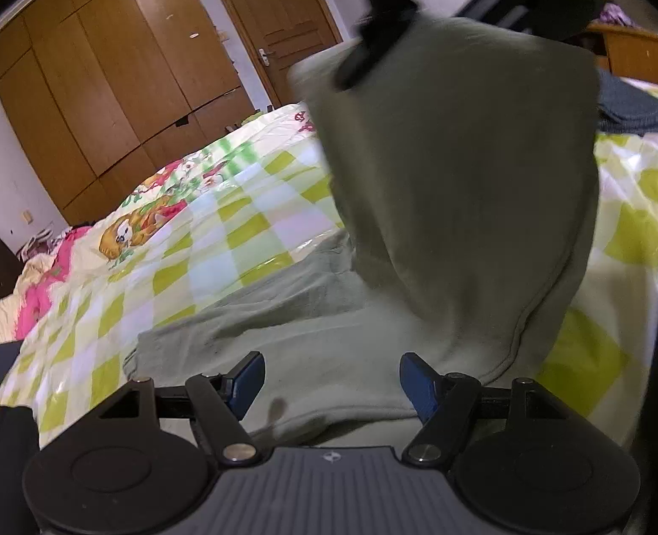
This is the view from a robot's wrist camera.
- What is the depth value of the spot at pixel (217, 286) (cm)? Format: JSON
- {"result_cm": 29.9}
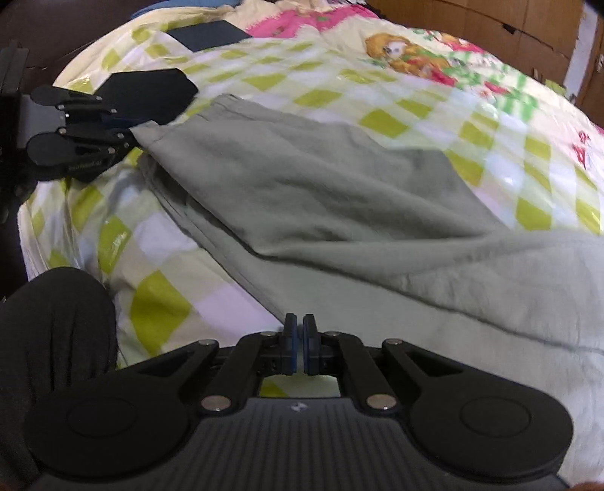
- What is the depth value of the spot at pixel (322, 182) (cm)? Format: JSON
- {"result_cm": 21.8}
